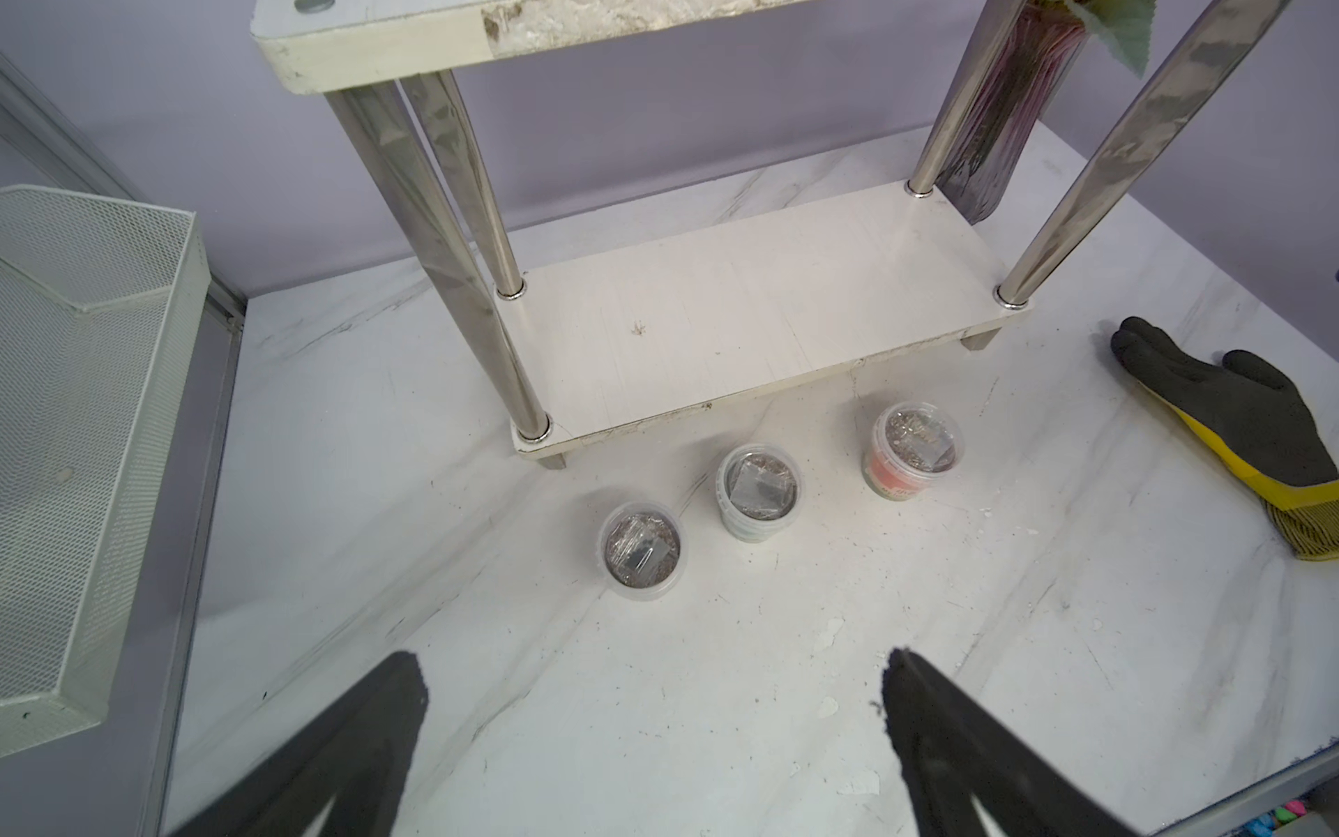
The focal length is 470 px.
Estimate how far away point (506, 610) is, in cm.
39.3
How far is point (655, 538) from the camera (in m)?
0.358
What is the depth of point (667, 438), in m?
0.465
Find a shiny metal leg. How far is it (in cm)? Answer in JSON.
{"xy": [1146, 117], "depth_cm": 31.1}
